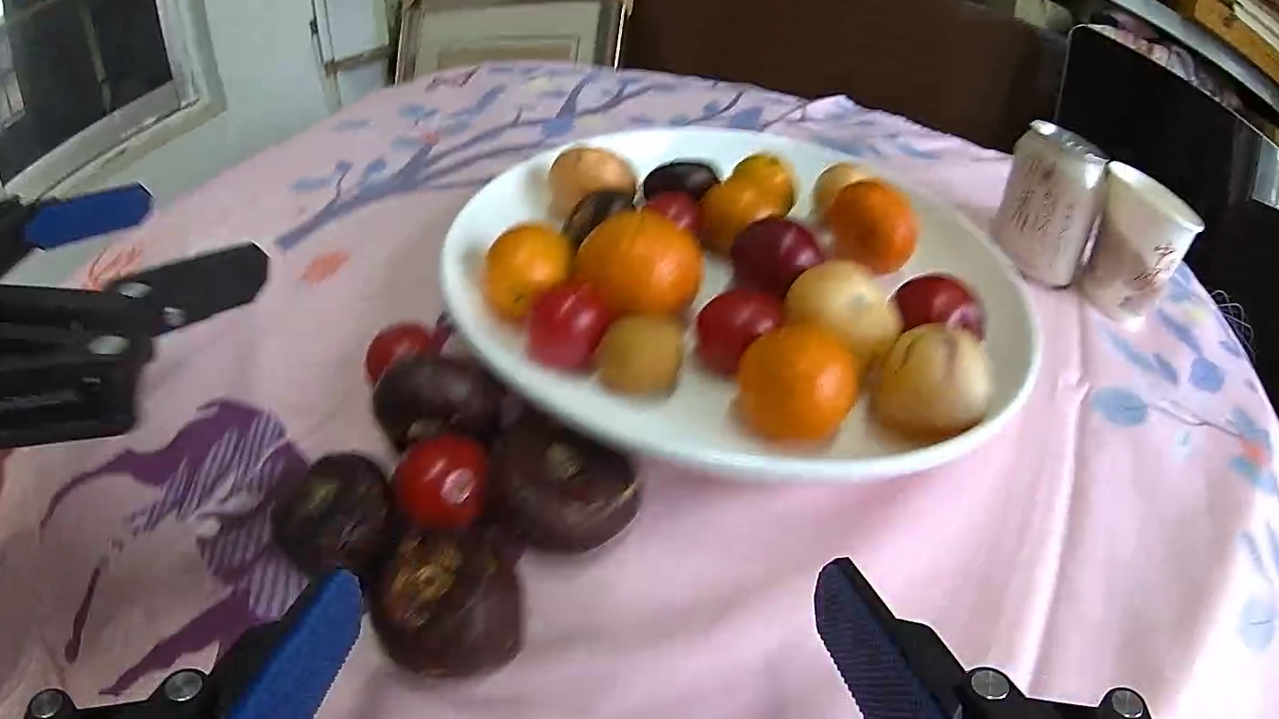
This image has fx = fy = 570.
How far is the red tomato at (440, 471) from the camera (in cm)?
16.4
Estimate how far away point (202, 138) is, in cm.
97.9
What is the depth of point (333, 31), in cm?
111.1
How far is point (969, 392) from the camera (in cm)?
14.5
